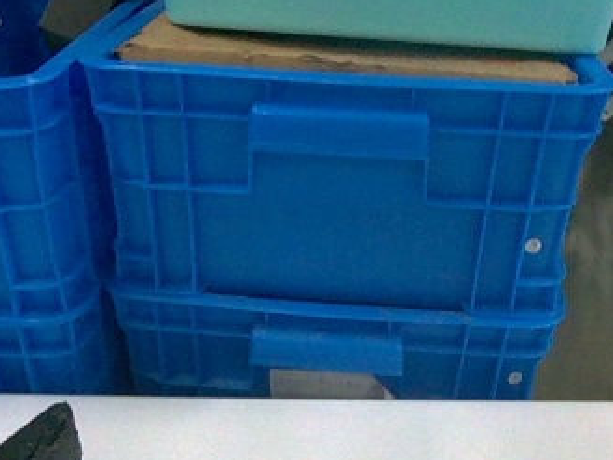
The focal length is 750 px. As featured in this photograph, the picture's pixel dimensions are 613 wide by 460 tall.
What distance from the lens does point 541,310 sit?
0.50m

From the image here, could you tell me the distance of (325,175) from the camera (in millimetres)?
465

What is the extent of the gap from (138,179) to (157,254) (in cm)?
5.3

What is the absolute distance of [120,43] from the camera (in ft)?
1.61

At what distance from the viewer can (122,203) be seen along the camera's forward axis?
19.01 inches

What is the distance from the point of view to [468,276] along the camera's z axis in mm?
494

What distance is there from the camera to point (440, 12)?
0.49m

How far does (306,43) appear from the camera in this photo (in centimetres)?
53.1

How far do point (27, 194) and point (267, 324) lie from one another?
177mm

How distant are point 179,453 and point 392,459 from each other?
0.424 ft

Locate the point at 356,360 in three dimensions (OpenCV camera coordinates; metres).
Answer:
(0.035, 0.091, 0.511)

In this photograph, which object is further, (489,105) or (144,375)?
(144,375)

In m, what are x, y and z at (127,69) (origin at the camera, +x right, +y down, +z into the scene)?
(-0.103, -0.092, 0.438)

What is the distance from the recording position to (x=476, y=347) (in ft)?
1.68

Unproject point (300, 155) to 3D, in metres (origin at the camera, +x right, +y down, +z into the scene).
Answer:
(-0.003, -0.045, 0.458)

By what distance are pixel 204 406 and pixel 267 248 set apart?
0.11 m

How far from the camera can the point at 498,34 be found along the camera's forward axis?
0.49 meters

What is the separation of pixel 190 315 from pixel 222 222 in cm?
7.3

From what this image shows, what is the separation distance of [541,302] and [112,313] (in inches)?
11.85

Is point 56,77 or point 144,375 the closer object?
point 56,77
